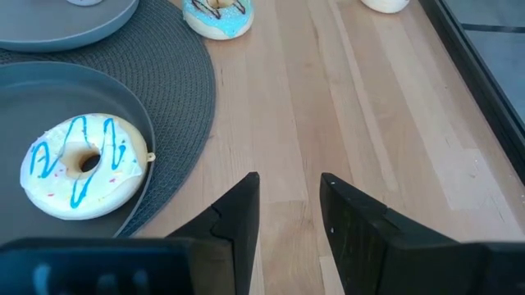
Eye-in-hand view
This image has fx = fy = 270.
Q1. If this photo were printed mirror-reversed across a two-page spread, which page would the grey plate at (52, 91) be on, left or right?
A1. right

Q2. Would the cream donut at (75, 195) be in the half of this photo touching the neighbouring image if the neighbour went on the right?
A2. no

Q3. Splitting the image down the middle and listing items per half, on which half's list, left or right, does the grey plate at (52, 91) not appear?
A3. right

